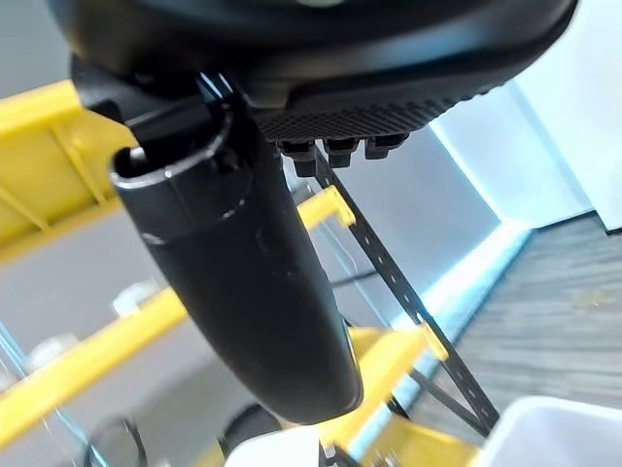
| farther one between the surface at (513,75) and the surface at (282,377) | surface at (282,377) |
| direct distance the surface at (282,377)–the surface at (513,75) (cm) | 8 |
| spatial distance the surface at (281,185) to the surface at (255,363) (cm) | 4 |
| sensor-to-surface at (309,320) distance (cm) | 7 |
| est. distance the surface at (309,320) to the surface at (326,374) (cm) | 2 |
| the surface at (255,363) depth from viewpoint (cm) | 7 |
